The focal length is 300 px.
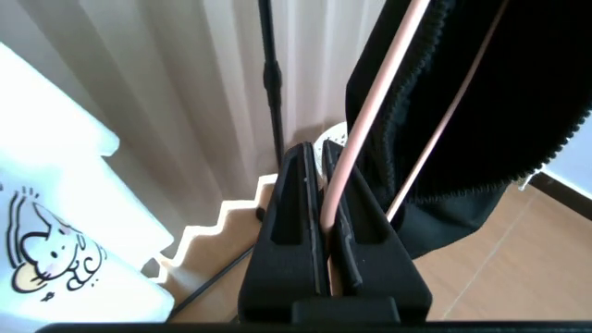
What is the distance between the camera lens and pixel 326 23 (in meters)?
0.94

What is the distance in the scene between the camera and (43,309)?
1.370ft

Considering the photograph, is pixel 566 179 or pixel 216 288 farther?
pixel 566 179

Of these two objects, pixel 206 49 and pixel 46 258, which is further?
pixel 206 49

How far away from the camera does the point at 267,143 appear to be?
118.1 centimetres

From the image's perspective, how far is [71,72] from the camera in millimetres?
587

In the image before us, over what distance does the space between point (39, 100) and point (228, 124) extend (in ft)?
1.57

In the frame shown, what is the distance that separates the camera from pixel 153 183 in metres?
0.91

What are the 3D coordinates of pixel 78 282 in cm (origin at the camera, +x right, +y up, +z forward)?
(-33.7, -18.1, 45.3)

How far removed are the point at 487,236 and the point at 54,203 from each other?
1.38 meters

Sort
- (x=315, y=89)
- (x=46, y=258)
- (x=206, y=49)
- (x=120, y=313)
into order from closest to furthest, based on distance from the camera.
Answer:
1. (x=46, y=258)
2. (x=120, y=313)
3. (x=206, y=49)
4. (x=315, y=89)

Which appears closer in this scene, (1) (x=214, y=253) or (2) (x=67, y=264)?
(2) (x=67, y=264)

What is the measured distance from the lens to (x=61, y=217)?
50.3 centimetres

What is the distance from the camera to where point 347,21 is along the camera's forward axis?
1006mm

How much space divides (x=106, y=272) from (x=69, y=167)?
192 millimetres

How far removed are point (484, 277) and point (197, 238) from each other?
1.09 meters

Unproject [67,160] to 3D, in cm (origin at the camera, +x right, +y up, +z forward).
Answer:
(-39.1, 0.8, 50.4)

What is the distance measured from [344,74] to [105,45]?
0.86 m

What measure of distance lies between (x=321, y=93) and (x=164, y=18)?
67.1cm

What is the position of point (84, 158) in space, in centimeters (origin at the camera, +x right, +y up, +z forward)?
(-38.5, 1.1, 53.6)

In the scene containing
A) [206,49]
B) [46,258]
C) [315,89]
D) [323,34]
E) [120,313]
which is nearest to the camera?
[46,258]

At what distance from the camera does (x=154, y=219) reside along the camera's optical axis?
2.568 feet

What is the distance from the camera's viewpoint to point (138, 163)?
820 millimetres
